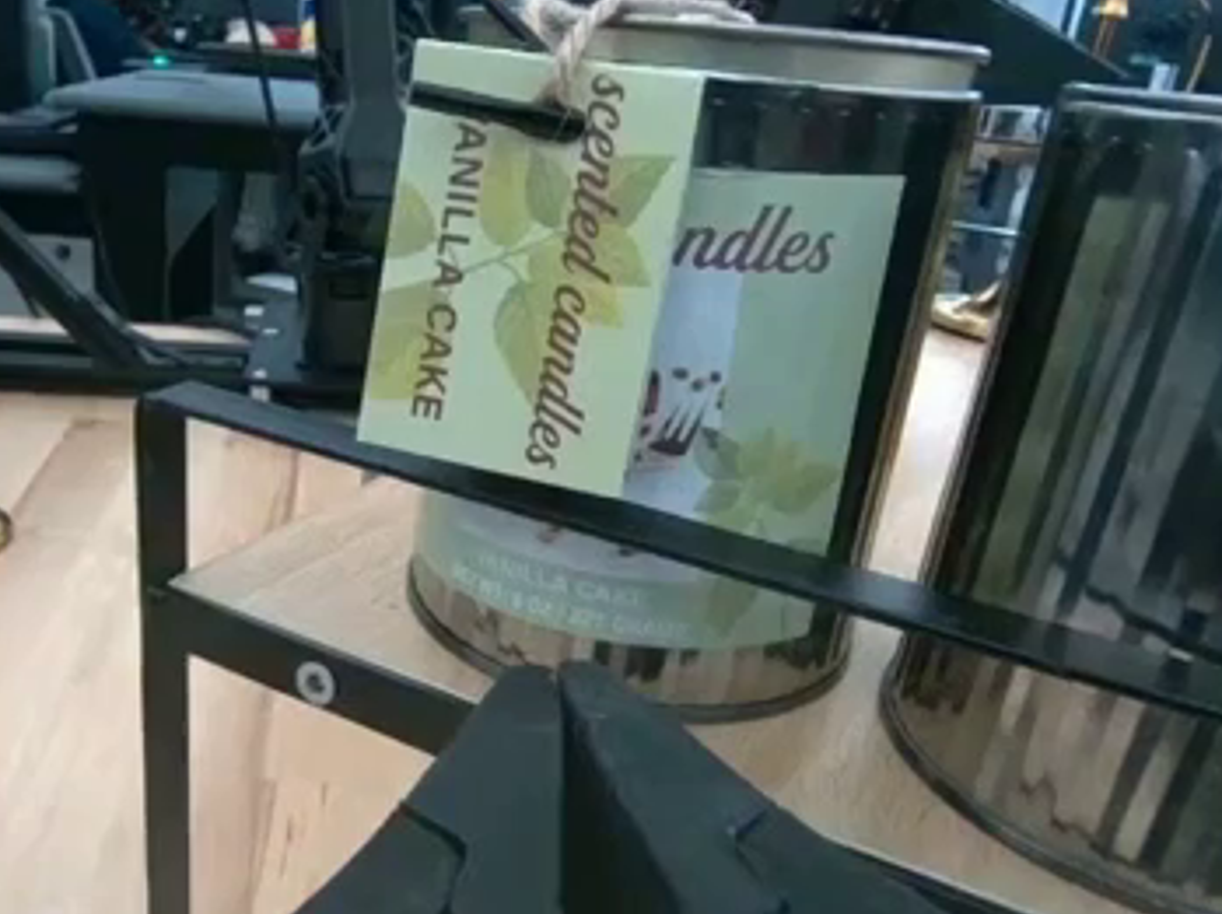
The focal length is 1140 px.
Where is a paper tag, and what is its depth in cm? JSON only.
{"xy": [530, 243], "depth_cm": 13.5}
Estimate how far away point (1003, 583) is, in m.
0.15
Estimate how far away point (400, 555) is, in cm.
21.2
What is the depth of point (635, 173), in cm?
12.9
